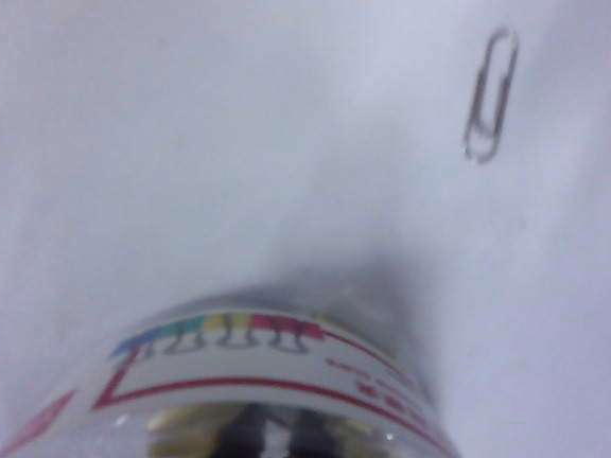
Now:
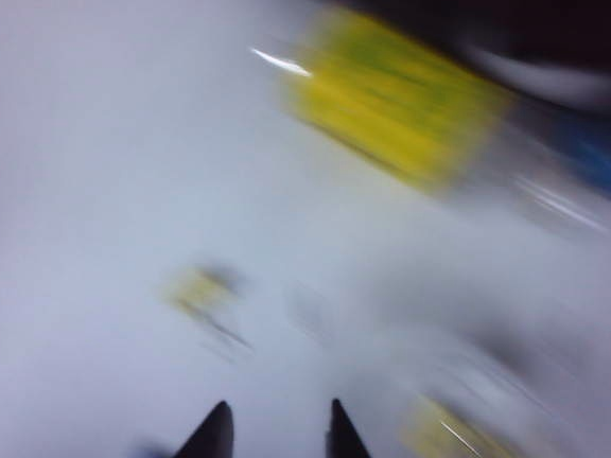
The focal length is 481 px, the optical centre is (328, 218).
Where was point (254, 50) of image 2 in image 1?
out of view
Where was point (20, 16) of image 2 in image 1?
out of view
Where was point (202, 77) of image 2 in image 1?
out of view
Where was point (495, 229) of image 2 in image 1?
out of view
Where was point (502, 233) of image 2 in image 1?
out of view
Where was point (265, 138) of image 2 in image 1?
out of view
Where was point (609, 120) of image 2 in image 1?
out of view
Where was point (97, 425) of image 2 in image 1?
out of view
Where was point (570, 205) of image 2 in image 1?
out of view
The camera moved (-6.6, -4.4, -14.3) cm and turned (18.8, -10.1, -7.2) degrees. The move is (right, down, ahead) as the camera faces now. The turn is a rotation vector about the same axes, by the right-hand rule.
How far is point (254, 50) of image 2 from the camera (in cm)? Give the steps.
Match in image 1: out of view, so can't triangulate
Depth ≈ 28.6 cm
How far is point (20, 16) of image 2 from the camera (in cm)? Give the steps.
Match in image 1: out of view, so can't triangulate
Depth ≈ 30.0 cm
